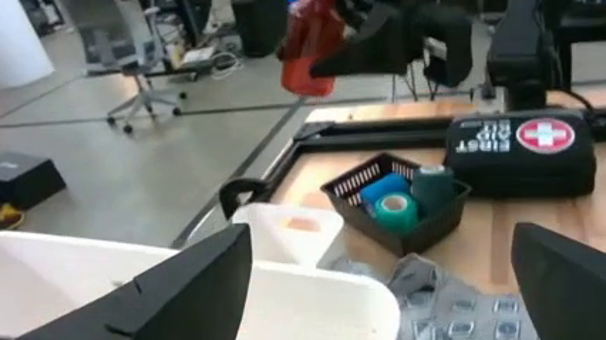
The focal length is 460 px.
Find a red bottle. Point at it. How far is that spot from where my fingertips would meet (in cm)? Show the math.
Where the fingertips would meet: at (385, 239), depth ≈ 11.0 cm
Red bottle: at (315, 39), depth ≈ 33.5 cm
Forward = object depth - fingertip depth = 33.5 - 11.0 = 22.5 cm
Right of the fingertips ≈ -3.0 cm
Down from the fingertips ≈ -10.6 cm
Straight-line distance = √(forward² + right² + down²) = √(22.5² + (-3.0)² + (-10.6)²) = 25.1 cm
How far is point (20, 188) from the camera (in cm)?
274.7
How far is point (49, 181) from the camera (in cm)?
287.8
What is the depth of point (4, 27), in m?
4.957
